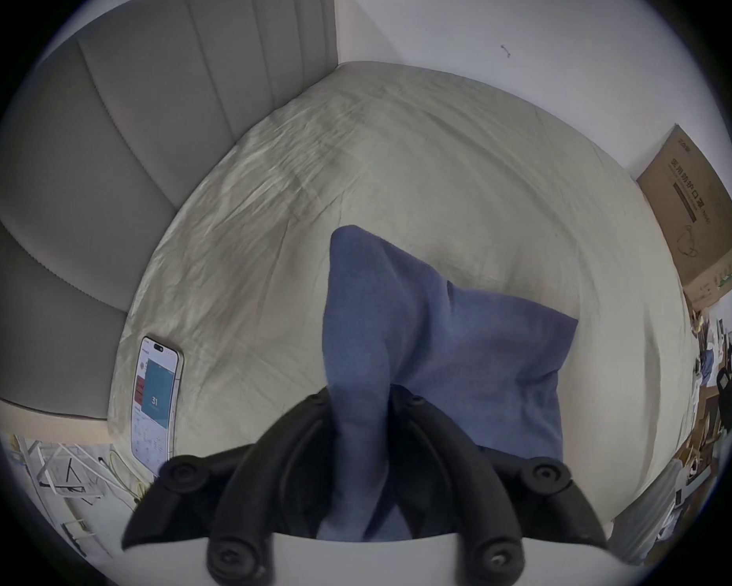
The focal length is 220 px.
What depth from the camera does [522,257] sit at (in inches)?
8.49

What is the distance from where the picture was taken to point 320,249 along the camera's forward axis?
21.6cm

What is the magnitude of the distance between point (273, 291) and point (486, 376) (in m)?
0.205

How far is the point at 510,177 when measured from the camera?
265mm

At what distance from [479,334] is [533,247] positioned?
15.3 centimetres

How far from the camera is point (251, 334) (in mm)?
185

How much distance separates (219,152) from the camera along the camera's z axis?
0.276 metres

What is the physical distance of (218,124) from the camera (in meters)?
0.243

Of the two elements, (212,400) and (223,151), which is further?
(223,151)

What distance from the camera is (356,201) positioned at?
0.782 feet

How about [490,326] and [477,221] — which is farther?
[477,221]

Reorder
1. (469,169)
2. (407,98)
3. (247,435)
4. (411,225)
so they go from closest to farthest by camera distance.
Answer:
(247,435) < (411,225) < (469,169) < (407,98)

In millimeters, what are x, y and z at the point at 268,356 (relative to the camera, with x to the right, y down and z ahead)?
(-85, 56, 179)

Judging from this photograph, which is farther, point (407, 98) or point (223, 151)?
point (407, 98)

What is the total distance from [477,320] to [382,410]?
11.2cm

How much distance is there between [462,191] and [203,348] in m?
0.341

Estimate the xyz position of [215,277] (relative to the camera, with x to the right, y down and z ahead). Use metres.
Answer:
(-0.160, -0.016, 0.205)

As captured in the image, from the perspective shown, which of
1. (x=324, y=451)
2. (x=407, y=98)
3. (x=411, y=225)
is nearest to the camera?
(x=324, y=451)

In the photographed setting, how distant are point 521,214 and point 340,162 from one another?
0.828 feet

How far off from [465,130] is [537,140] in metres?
0.222

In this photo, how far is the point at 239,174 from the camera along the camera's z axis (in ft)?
0.861

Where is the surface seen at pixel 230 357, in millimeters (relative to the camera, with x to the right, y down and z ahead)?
(-125, 59, 177)

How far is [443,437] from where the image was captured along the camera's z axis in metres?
0.062
